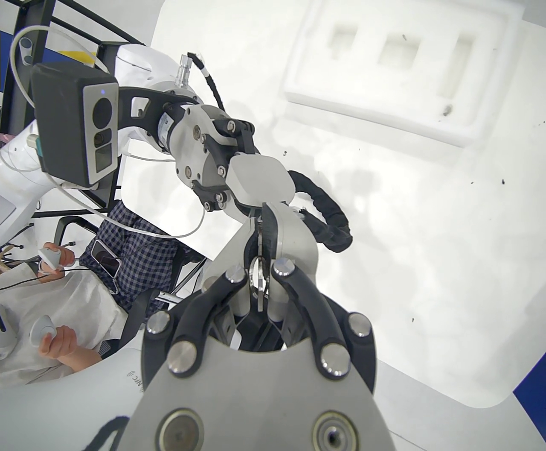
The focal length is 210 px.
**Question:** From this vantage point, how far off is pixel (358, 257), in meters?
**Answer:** Around 0.367 m.

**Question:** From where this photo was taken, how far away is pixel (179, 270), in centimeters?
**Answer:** Depth: 75.0 cm.

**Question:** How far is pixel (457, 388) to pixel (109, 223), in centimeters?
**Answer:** approx 104.1 cm

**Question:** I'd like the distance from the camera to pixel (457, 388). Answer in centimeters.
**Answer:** About 31.1 cm.

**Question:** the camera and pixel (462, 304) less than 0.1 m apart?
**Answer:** no

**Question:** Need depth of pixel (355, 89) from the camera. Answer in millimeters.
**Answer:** It's roughly 316 mm from the lens.

